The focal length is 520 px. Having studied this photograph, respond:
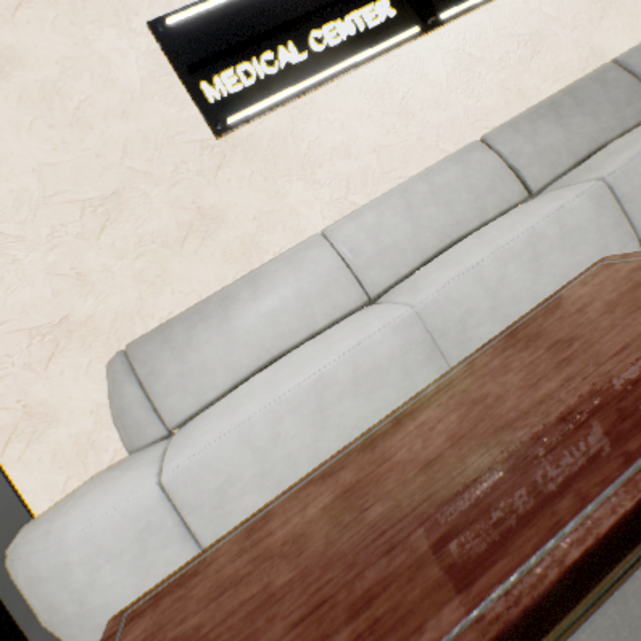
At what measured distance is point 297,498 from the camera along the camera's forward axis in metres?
1.25

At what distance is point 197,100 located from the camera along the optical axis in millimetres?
2885

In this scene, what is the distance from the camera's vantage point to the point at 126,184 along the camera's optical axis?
2888mm

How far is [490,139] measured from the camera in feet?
10.1

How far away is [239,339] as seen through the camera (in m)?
2.73

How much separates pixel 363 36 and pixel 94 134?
1.69 metres

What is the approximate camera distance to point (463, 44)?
3205mm

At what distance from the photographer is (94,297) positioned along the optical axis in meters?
2.88

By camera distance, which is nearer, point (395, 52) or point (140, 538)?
point (140, 538)

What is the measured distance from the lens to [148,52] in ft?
9.47

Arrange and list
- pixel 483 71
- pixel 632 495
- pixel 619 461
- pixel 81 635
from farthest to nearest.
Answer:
pixel 483 71
pixel 81 635
pixel 619 461
pixel 632 495

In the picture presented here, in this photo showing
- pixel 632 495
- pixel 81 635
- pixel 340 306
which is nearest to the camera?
pixel 632 495

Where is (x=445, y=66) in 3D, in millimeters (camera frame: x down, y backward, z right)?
(-1687, -3186, 833)

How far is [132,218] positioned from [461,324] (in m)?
1.87

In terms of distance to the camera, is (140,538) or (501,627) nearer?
(501,627)

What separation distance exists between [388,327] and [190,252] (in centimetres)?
132

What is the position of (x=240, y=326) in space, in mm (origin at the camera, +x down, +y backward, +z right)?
(14, -2749, -399)

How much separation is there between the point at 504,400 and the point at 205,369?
1.89m

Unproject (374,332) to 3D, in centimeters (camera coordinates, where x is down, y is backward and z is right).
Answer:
(4, -222, 24)

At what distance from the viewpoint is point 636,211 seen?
2413mm

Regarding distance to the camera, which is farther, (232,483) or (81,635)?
(81,635)

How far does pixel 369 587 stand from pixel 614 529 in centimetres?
36

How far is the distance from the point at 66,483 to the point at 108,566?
94 cm
